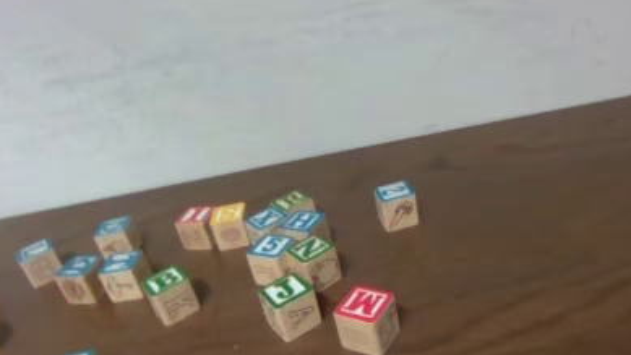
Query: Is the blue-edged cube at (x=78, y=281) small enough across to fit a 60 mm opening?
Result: yes
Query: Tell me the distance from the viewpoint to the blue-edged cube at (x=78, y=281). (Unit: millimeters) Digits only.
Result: 430
